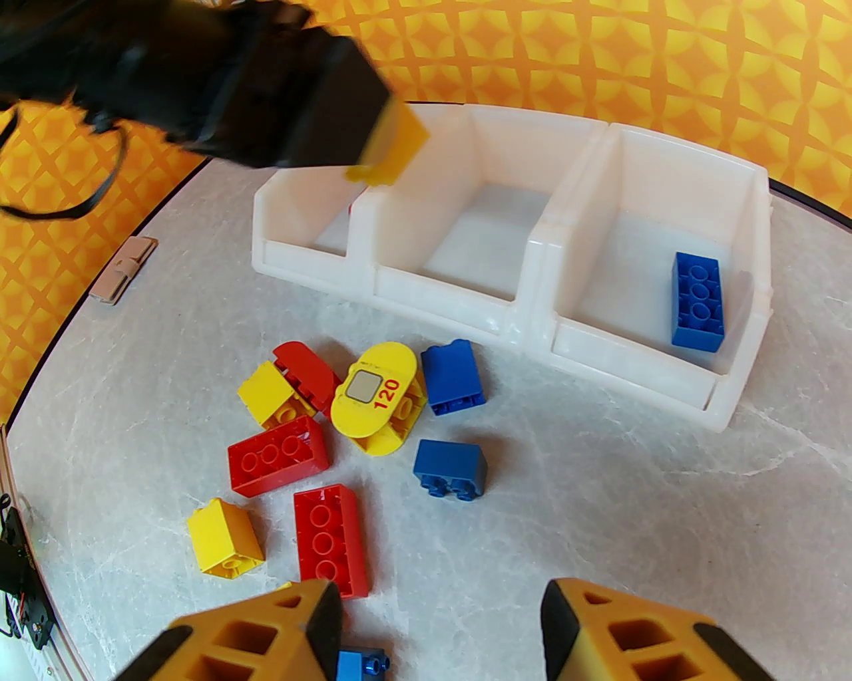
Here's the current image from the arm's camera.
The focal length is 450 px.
(1) If the robot turned its wrist camera as little as possible so that the blue brick at (696, 284) just slipped out of view, would it turn left or right?
Solution: Left.
(2) In image terms, which way, left or right, should the gripper shift to go from the blue brick at (696, 284) over to the yellow lego at (226, 544)?
Solution: Left.
(3) Reading the image line by line, starting at the top like a page of text, which of the blue brick at (696, 284) or the red lego at (327, 511) comes earlier?
Solution: The blue brick.
(4) Moving sideways at a steady speed, the yellow lego at (226, 544) would exit the picture quickest by heading which way, right or left?
Solution: Left.
